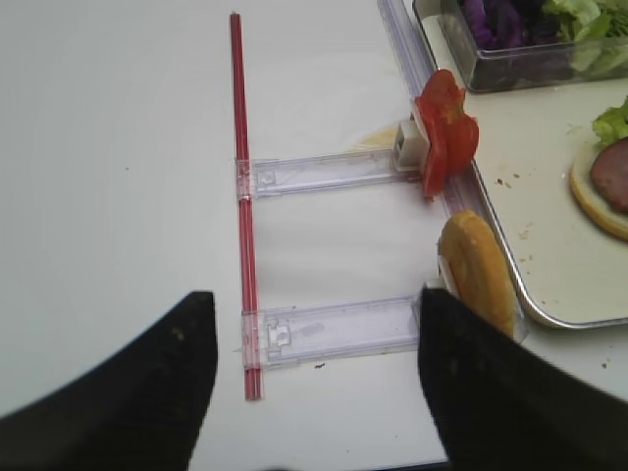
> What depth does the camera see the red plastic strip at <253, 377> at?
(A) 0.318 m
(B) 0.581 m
A
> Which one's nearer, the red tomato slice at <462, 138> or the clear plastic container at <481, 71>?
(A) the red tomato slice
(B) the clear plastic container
A
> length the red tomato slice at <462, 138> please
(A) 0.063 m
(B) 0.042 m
B
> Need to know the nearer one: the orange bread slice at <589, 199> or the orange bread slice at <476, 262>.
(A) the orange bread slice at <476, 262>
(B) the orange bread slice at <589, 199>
A
